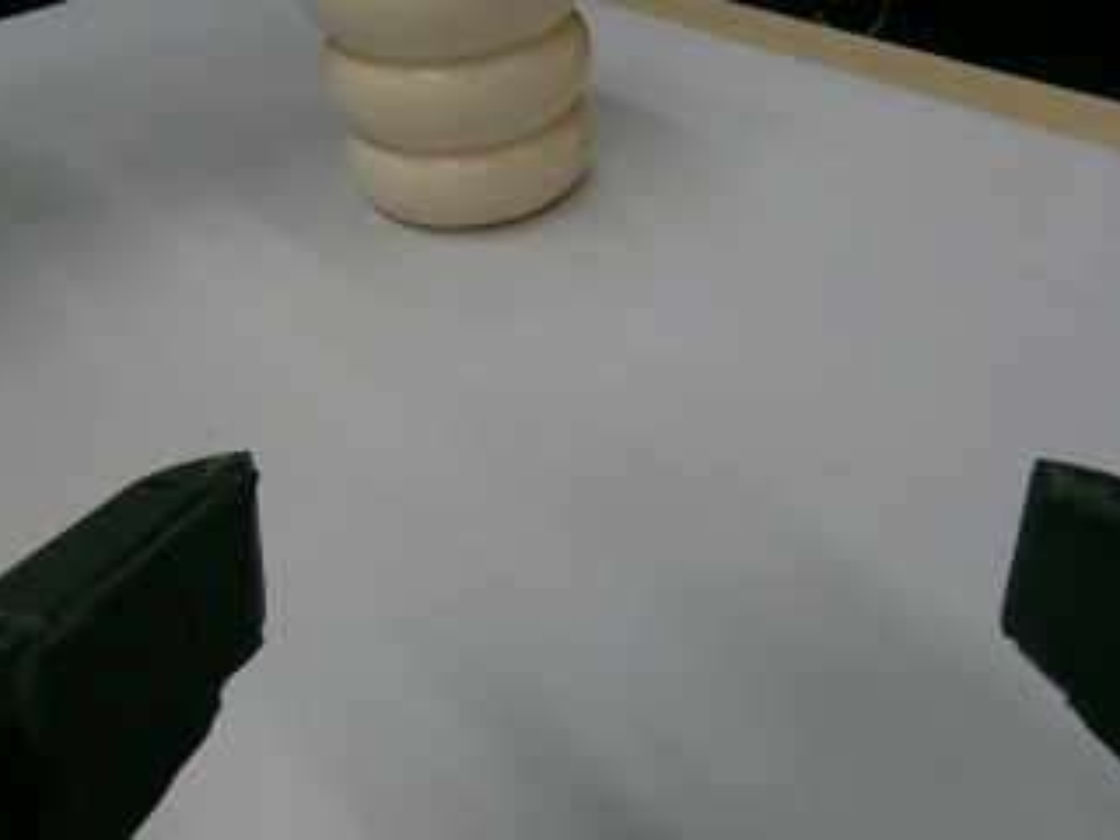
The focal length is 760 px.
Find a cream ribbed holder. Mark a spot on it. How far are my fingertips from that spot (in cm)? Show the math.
Where the fingertips would meet: pixel (615, 478), depth ≈ 11.2 cm
Cream ribbed holder: pixel (456, 75), depth ≈ 25.2 cm
Forward = object depth − fingertip depth = 25.2 − 11.2 = 14.0 cm
Right of the fingertips ≈ -4.1 cm
Down from the fingertips ≈ -12.4 cm
Straight-line distance = √(forward² + right² + down²) = √(14.0² + (-4.1)² + (-12.4)²) = 19.1 cm
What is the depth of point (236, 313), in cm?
27.5
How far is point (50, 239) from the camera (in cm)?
31.9
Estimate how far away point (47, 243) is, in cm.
31.6
